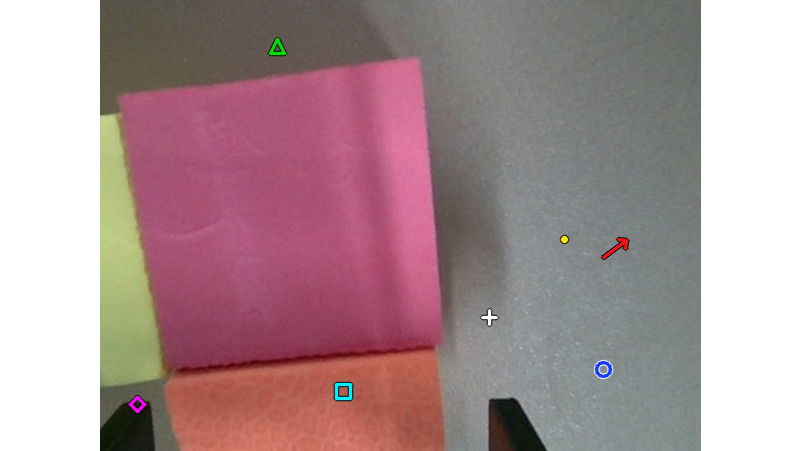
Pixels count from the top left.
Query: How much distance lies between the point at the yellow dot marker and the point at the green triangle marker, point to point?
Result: My estimate is 10 centimeters.
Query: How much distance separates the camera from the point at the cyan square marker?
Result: About 12 centimeters from the camera.
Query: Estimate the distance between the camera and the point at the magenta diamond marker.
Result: About 14 centimeters from the camera.
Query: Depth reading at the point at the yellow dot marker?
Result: It's 18 centimeters away.
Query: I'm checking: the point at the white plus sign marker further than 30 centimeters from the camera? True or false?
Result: False
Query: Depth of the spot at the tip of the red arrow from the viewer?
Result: Close to 18 centimeters.
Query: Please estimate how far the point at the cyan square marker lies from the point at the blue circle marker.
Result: 10 centimeters
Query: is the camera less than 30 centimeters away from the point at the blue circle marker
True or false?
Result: True
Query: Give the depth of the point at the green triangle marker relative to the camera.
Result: 16 centimeters.
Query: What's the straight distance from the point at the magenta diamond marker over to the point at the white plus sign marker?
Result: My estimate is 11 centimeters.
